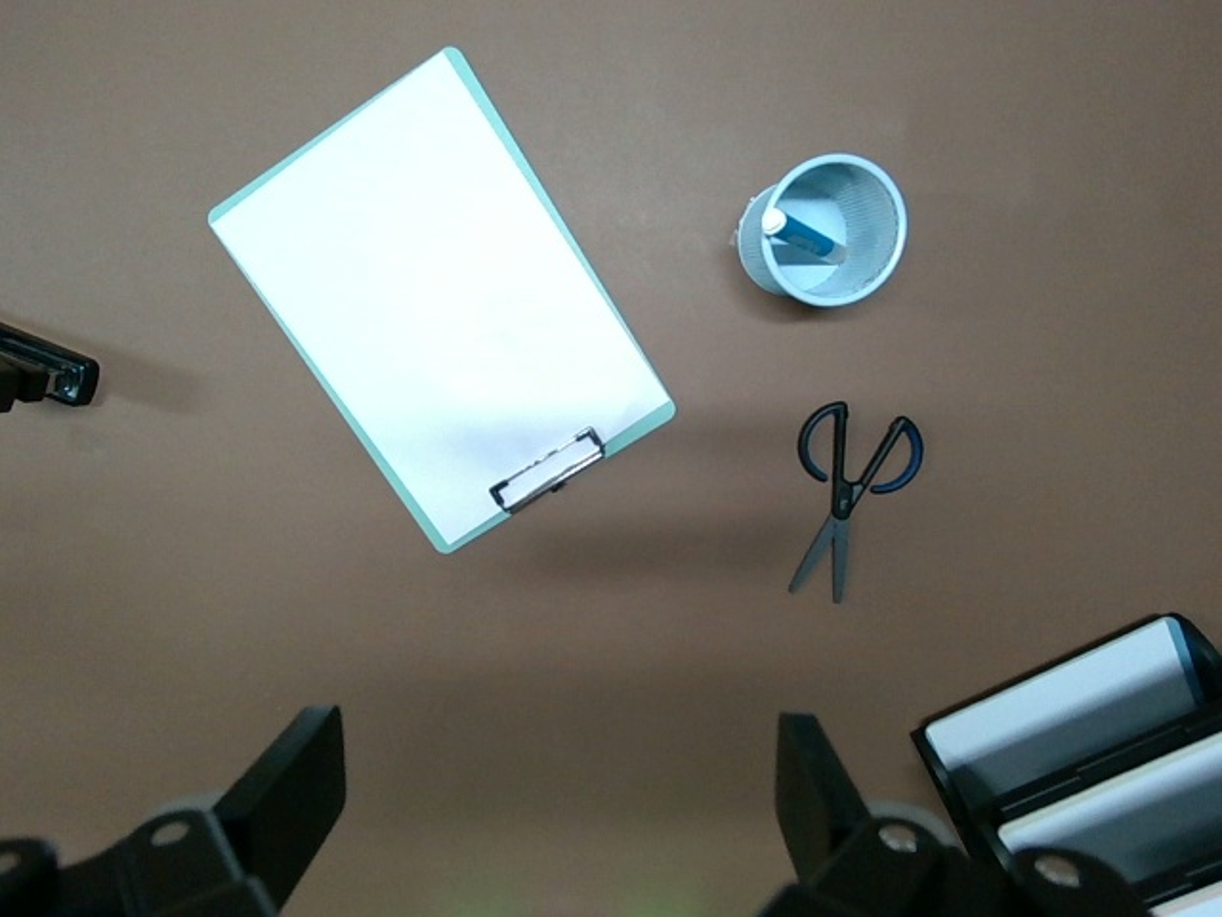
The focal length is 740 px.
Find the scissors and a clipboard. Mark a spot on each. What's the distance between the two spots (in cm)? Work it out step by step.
Scissors: pixel (846, 491), depth ≈ 58.2 cm
Clipboard: pixel (405, 247), depth ≈ 54.5 cm
Offset across the image ≈ 38.3 cm
Depth offset = 58.2 - 54.5 = 3.7 cm
Total distance = √(offset across the image² + depth offset²) = √(38.3² + 3.7²) = 38.5 cm
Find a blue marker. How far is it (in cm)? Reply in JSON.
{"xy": [783, 228], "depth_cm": 47.2}
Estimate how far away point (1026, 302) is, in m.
0.556
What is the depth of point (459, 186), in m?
0.536
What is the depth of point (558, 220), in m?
0.542
